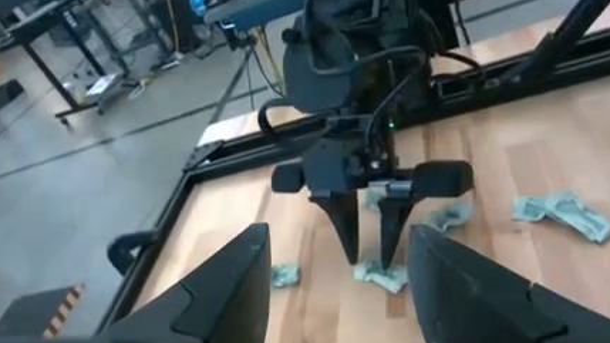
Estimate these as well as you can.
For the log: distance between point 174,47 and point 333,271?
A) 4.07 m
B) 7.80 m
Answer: A)
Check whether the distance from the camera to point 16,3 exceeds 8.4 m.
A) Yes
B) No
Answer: B)
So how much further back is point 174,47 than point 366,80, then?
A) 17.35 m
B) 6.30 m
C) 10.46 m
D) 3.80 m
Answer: D)
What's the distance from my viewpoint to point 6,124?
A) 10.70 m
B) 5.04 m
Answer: B)
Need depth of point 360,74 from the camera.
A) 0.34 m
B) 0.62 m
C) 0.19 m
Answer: A)
